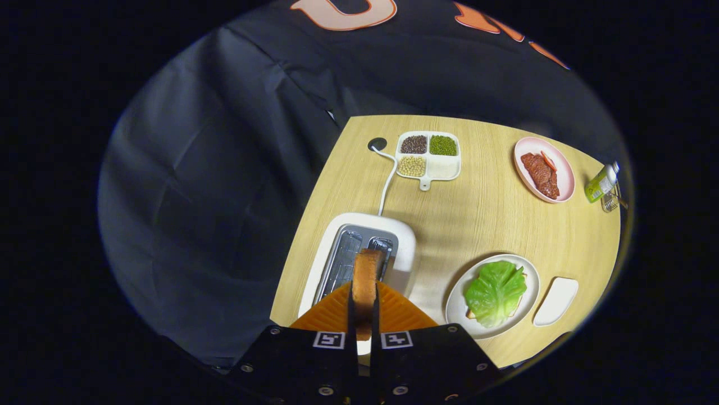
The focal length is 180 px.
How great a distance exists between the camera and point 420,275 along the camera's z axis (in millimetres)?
327

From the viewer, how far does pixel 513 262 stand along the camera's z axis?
250mm

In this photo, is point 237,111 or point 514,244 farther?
point 237,111

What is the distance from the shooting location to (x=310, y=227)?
1.527 ft

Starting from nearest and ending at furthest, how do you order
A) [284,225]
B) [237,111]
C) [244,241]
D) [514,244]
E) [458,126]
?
1. [514,244]
2. [458,126]
3. [237,111]
4. [244,241]
5. [284,225]

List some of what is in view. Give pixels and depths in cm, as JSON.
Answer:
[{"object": "white plate", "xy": [457, 306], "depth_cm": 26.4}, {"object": "greens", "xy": [495, 292], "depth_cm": 23.4}, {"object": "bread slice", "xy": [366, 281], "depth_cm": 12.0}, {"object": "white toaster", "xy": [393, 225], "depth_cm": 21.7}]

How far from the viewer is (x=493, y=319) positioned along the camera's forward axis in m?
0.21

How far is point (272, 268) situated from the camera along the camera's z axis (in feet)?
2.65

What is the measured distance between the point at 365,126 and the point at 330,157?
0.552 ft

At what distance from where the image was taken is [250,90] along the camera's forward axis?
1.522ft

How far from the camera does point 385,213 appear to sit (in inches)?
16.04

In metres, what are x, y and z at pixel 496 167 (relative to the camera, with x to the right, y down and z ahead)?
(0.315, -0.117, 0.347)

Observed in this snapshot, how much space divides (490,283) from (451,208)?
0.630ft

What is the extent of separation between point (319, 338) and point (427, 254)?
1.034 ft

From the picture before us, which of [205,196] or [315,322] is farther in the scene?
[205,196]

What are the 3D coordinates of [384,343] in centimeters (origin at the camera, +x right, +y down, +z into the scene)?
(0.9, 6.8, 6.1)

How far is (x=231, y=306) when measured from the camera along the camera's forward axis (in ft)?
1.89

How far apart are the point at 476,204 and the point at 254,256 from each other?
0.88 m
